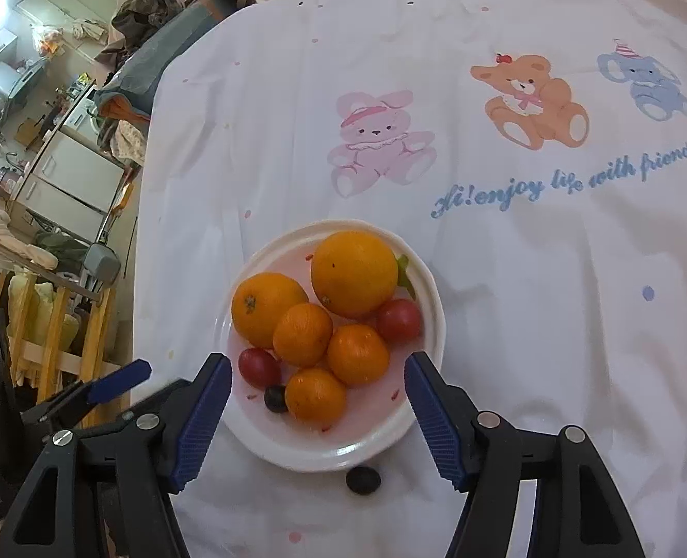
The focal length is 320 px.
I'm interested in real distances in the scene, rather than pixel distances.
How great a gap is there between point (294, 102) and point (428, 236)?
268 mm

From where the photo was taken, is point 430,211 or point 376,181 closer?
point 430,211

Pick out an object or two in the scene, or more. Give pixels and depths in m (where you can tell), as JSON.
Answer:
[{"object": "wooden railing", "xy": [57, 325], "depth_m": 1.049}, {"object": "sheet", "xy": [562, 294], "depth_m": 0.172}, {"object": "white plate", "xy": [428, 346]}, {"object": "dark grape", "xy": [274, 398], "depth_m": 0.223}]

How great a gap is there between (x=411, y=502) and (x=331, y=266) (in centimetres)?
16.8

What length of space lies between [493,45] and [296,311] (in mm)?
359

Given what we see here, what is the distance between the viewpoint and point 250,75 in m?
0.440

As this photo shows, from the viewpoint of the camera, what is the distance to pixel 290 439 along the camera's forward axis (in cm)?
21.6

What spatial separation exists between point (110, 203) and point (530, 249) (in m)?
2.742

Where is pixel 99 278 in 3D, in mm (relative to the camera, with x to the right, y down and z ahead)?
(-1416, 1, 1462)

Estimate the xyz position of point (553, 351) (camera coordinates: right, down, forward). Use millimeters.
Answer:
(132, 45, 164)

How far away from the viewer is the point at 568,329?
16.3 cm

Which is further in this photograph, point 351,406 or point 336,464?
point 351,406

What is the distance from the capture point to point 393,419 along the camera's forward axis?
187 millimetres

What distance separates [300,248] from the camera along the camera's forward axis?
0.274m

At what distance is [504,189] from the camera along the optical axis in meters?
0.214

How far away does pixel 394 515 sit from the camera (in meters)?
0.167

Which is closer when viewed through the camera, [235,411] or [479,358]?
[479,358]

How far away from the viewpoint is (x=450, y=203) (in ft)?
0.762
